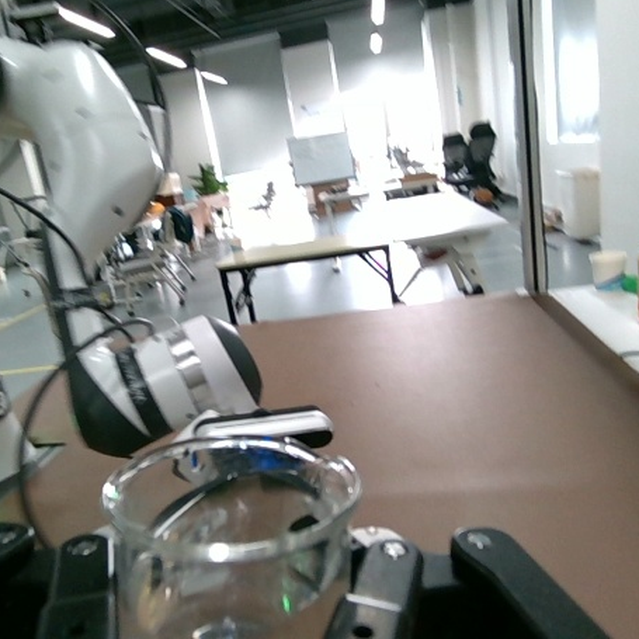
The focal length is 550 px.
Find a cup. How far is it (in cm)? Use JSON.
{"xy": [235, 502], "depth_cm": 15.5}
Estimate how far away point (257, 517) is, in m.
0.153
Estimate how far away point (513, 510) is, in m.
0.579
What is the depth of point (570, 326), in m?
1.043
